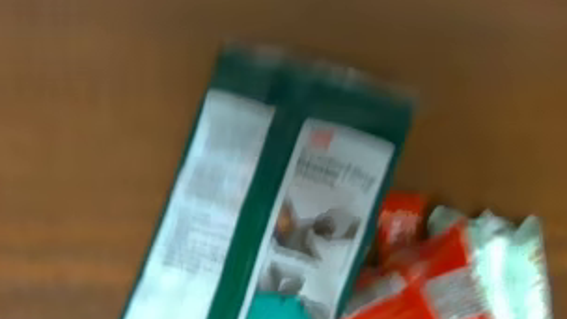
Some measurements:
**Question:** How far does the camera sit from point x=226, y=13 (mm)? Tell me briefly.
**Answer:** Point x=226, y=13 has a depth from the camera of 470 millimeters.

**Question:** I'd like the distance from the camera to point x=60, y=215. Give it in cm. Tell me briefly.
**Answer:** The range from the camera to point x=60, y=215 is 39.9 centimeters.

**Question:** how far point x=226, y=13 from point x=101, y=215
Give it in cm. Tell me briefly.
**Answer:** The estimated distance from point x=101, y=215 to point x=226, y=13 is 17.9 centimeters.

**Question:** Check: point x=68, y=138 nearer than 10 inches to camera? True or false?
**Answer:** False.

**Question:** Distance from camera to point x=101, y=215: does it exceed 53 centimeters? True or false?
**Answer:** False.

